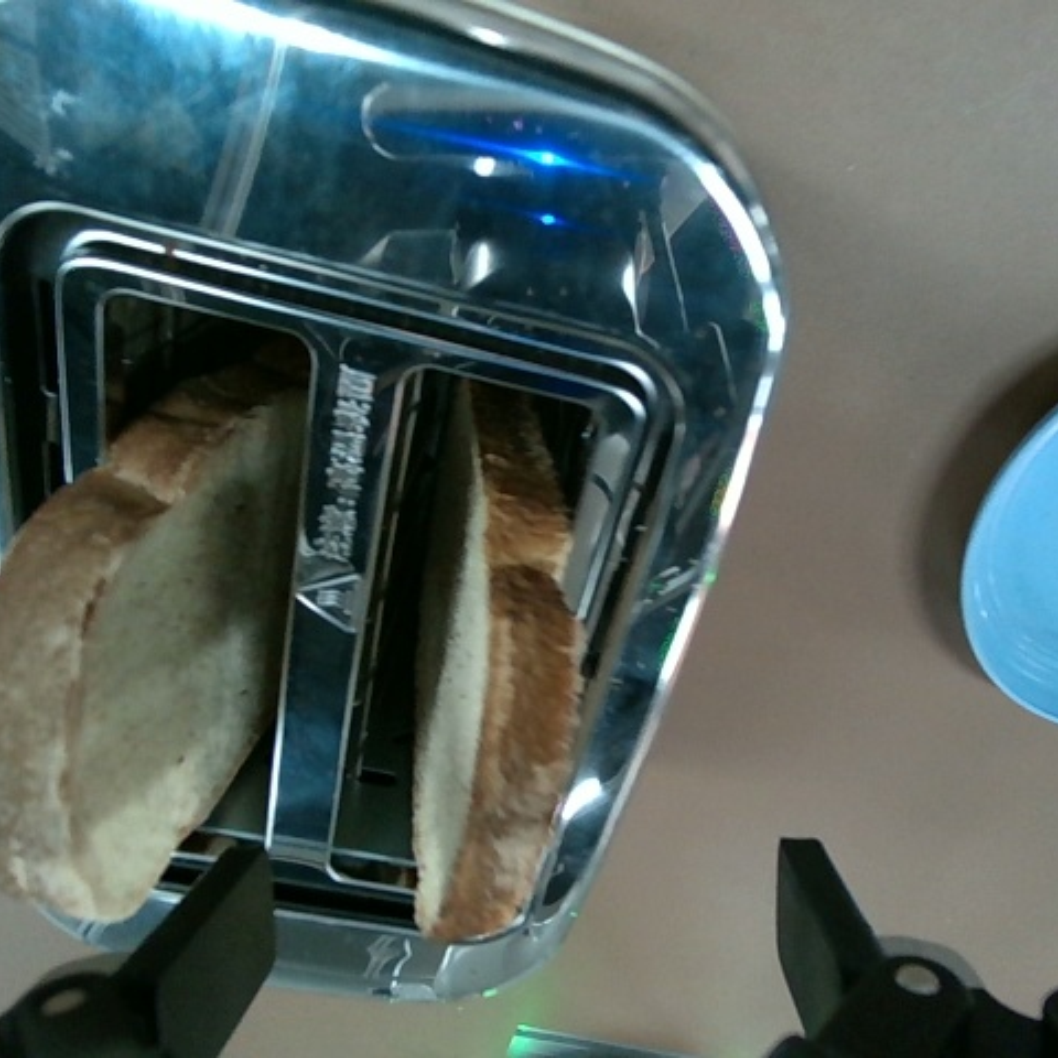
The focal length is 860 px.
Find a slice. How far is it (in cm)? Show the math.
Pixel: (120, 677)
Opposite edges: (42, 902), (230, 368)
Size in the image = sqrt((230 - 42)^2 + (902 - 368)^2) = 566 px
Physical size: about 10.9 cm
Depth = focal length * physical size / size in the image = 860 * 10.9 / 566 = 16.6 cm
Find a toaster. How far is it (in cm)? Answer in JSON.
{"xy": [424, 192], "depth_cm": 13.2}
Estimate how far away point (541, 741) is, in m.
0.14
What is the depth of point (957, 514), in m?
0.37
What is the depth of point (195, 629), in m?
0.18
